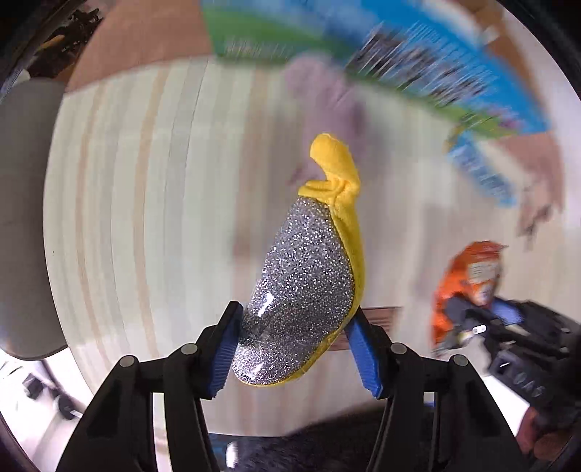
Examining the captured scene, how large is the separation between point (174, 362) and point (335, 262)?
73 millimetres

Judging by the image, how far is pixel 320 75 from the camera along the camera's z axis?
0.142 meters

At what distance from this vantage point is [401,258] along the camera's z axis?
0.625 feet

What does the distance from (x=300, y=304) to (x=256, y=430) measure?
0.241m

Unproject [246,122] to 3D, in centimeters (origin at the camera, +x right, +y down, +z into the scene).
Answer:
(-3.6, -9.7, 14.8)

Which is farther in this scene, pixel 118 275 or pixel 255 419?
pixel 255 419

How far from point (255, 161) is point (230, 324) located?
0.381ft

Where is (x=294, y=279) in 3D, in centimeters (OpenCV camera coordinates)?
(0.0, 1.2, 9.2)

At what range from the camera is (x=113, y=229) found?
145 mm

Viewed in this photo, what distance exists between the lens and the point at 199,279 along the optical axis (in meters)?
0.166

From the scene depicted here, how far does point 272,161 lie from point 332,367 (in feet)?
0.654

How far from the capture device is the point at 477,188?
0.192m

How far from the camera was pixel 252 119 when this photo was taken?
148mm

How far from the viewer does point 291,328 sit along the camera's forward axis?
0.311 ft

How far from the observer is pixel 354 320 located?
0.316 ft

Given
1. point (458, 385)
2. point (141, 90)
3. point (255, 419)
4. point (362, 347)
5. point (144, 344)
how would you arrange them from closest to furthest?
point (458, 385)
point (362, 347)
point (141, 90)
point (144, 344)
point (255, 419)

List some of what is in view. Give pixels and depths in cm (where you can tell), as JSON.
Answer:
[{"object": "grey chair", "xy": [25, 217]}, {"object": "striped wooden table", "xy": [145, 217], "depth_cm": 14.9}]

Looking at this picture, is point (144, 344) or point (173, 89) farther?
point (144, 344)
